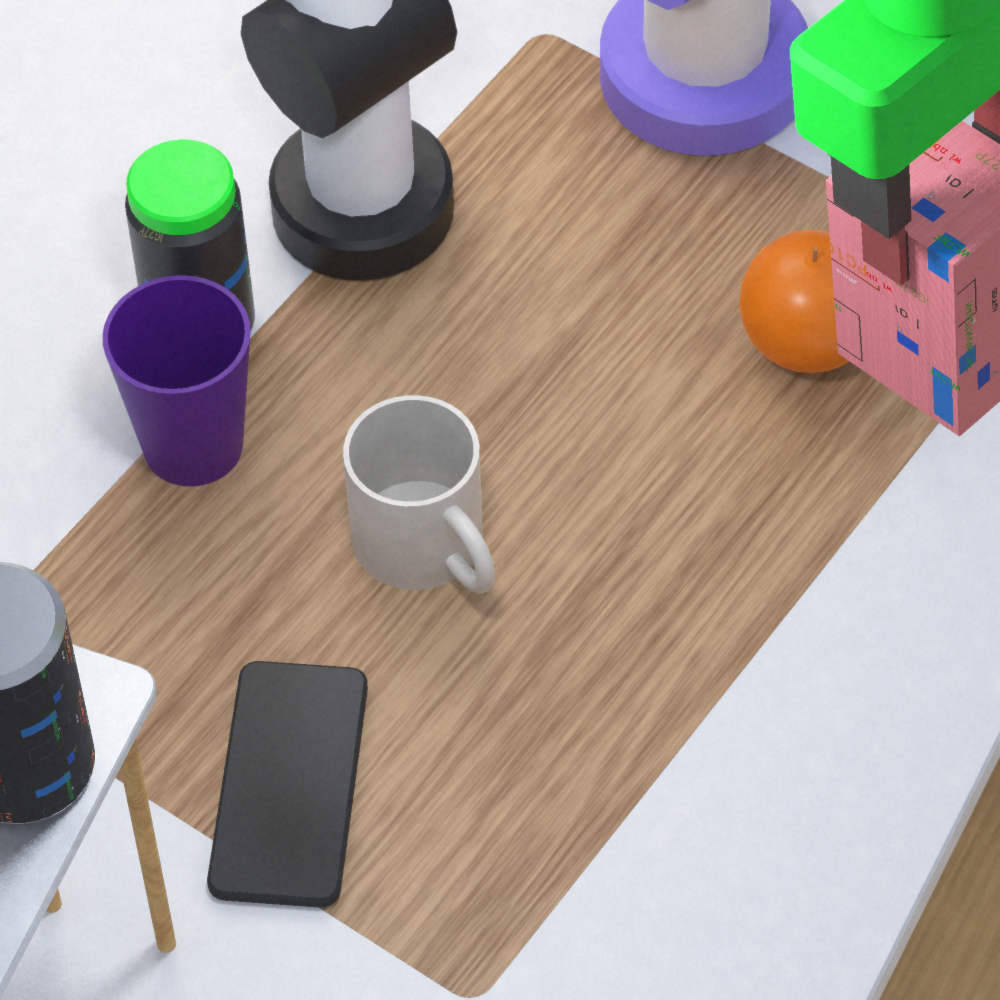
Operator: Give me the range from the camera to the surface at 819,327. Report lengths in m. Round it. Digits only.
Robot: 2.0
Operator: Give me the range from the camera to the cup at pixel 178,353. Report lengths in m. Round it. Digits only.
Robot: 2.0
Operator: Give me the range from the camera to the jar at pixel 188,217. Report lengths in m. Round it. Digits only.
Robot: 2.0
